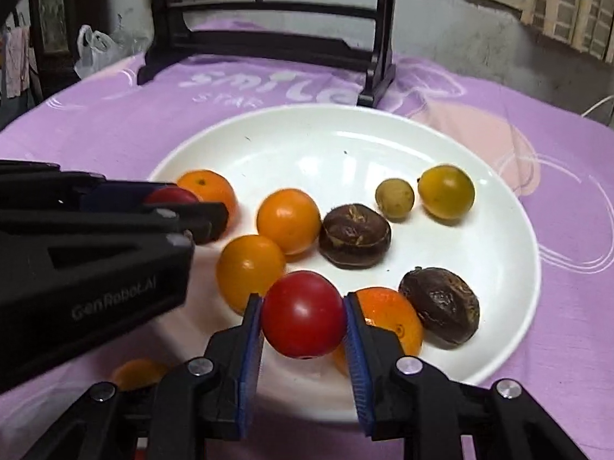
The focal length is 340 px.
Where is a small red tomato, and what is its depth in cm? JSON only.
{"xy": [302, 309], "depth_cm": 10.1}
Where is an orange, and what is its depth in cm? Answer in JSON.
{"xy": [287, 218], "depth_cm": 17.8}
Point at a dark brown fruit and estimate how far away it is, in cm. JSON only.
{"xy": [440, 296], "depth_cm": 14.8}
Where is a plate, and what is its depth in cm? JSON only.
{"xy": [332, 152], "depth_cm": 28.3}
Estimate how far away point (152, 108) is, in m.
0.35
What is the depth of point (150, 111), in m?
0.34
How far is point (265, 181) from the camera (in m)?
0.25
